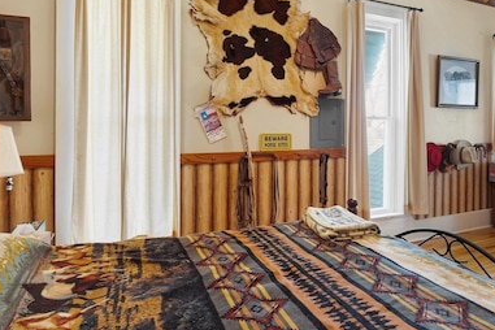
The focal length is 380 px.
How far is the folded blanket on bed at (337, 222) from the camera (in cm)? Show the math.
Edge pixels: (305, 222), (375, 223)
True size ≈ 34.5 cm
Size in pixels = √((375 − 305)² + (223 − 222)²) = 70 px
Distance from the camera = focal length × true size ÷ size in pixels = 380 × 34.5 ÷ 70 = 187.3 cm
